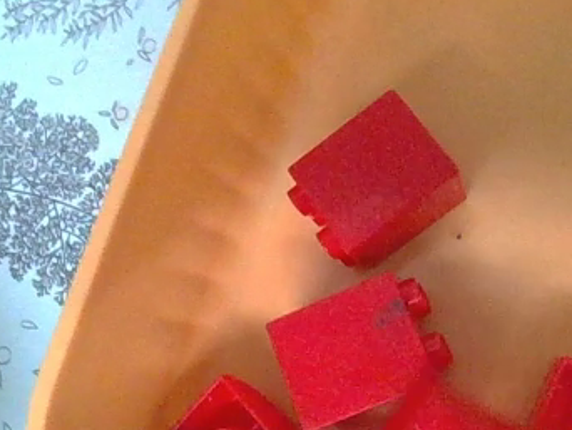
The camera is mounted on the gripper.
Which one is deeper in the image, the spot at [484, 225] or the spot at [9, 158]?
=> spot at [9, 158]
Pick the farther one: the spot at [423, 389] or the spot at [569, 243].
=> spot at [569, 243]
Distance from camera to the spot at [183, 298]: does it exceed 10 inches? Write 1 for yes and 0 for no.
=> 0
